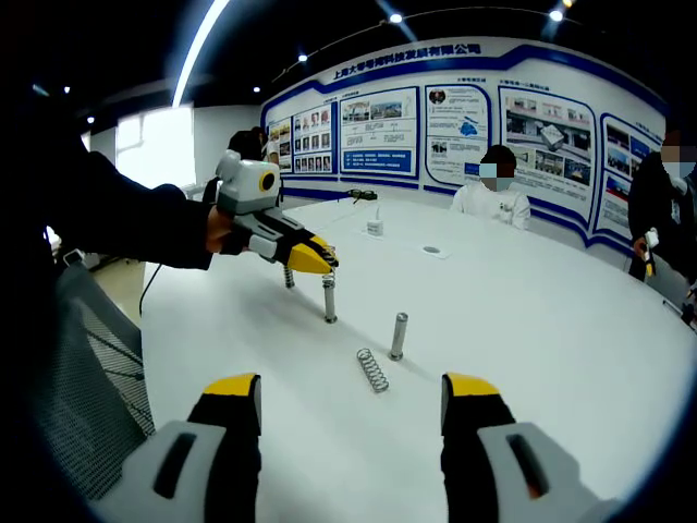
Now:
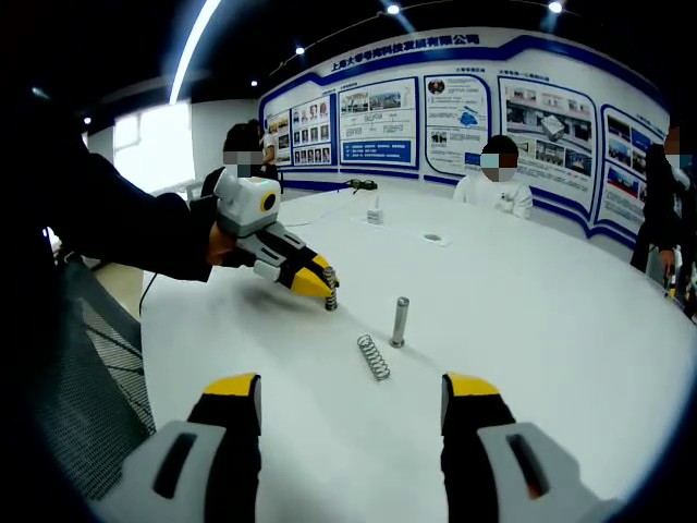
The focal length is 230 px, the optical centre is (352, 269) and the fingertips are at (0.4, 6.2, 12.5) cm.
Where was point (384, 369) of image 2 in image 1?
[383, 381]
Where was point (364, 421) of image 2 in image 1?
[362, 431]
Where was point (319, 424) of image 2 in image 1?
[318, 433]
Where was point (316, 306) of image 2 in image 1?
[316, 319]
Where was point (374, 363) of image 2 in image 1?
[373, 376]
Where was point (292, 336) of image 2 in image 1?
[292, 345]
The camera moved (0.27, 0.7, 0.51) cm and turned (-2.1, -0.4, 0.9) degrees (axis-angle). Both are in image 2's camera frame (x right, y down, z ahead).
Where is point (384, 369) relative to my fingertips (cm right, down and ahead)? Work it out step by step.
In image 1: (383, 381)
Lens distortion: small
Without the rotation = (383, 381) rotated by (2.1, 0.4, -0.9) degrees = (386, 370)
Disparity in x = 386 - 384 = 2 px, too small to triangulate
Estimated depth ≈ 19.5 cm
Right of the camera ≈ 3.0 cm
Down from the camera ≈ 9.1 cm
From the fingertips = (right, down, depth) - fingertips = (3.0, 9.1, 19.5) - (0.4, 6.2, 12.5) = (2.6, 2.9, 7.0) cm
Between the fingers? no
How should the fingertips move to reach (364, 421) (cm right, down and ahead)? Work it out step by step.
In image 1: (362, 431)
Lens distortion: too large to triangulate
Estimated depth ≈ 15.7 cm
Right of the camera ≈ 1.0 cm
Down from the camera ≈ 12.3 cm
From the fingertips = (right, down, depth) - fingertips = (1.0, 12.3, 15.7) - (0.4, 6.2, 12.5) = (0.6, 6.1, 3.2) cm
Between the fingers? no
